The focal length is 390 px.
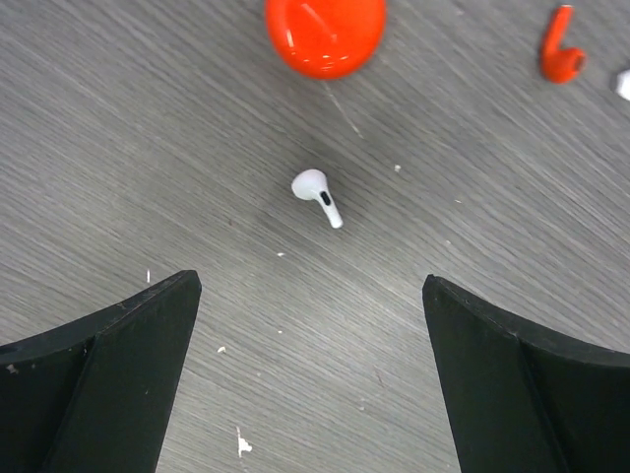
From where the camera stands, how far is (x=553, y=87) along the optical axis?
18.2 centimetres

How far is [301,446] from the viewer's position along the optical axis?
237 millimetres

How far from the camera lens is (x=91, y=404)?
0.078m

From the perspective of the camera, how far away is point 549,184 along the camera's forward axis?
0.644 feet

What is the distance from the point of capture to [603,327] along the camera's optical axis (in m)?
0.224

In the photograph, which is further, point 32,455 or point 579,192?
point 579,192

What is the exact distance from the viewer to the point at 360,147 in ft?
0.606

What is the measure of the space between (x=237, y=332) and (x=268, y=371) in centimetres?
3.0

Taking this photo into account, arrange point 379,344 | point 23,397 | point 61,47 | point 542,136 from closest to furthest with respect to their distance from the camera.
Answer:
point 23,397, point 61,47, point 542,136, point 379,344

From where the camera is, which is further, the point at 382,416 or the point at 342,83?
the point at 382,416

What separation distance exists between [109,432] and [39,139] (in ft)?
0.490

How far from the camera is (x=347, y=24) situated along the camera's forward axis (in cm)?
15.0

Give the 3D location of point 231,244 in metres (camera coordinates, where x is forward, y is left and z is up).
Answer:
(0.195, 0.042, -0.003)

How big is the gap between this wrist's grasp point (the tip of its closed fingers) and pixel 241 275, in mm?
62

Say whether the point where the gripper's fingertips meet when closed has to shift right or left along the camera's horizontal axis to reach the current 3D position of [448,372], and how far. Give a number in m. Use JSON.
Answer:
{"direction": "right", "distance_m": 0.045}

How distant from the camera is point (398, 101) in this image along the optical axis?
0.589 feet

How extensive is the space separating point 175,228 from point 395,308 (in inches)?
4.85

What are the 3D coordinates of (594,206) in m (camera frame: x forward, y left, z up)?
(0.201, -0.147, 0.017)

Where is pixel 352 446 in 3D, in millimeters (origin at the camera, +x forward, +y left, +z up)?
(239, -24, -130)

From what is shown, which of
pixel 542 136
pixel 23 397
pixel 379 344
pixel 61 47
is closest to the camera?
pixel 23 397

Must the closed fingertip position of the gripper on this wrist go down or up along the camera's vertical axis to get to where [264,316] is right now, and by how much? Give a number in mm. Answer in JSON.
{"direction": "down", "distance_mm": 25}

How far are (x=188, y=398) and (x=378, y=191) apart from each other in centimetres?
15.9

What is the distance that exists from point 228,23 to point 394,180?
4.06 inches

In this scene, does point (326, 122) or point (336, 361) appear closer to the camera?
point (326, 122)

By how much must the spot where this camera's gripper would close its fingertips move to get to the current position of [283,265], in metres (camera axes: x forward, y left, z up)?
(0.051, 0.014, 0.003)

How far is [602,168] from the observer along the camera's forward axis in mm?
195

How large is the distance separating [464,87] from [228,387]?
20.1cm
